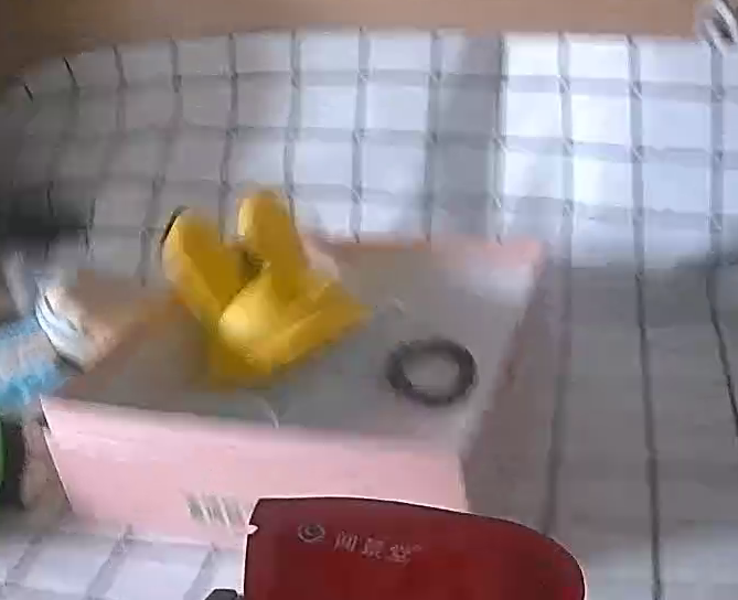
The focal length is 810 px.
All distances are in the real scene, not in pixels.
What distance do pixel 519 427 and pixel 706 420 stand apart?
109 millimetres

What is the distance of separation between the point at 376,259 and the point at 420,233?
5.8cm

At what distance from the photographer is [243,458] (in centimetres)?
31.9

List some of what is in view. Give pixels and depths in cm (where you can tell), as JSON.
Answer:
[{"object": "pink box", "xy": [290, 447], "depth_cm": 31.3}, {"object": "yellow rabbit-eared soft toy", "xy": [260, 303], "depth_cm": 39.6}, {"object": "black bracelet", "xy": [430, 370]}]

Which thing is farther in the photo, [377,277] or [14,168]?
[14,168]

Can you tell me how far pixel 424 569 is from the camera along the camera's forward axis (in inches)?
4.32

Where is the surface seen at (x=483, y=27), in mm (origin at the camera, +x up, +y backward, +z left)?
(173, -491, -71)

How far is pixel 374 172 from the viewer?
525mm

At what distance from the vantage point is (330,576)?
0.368 ft

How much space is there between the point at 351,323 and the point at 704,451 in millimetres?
191

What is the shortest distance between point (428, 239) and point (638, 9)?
7.58 inches

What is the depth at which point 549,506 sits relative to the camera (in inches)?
13.92

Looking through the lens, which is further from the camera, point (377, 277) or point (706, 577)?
point (377, 277)

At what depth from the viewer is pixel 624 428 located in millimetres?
398

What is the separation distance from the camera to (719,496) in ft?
1.118

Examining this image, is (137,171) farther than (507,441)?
Yes

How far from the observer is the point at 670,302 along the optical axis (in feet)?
1.632

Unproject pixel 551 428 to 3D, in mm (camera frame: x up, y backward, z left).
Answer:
(-64, -406, -93)
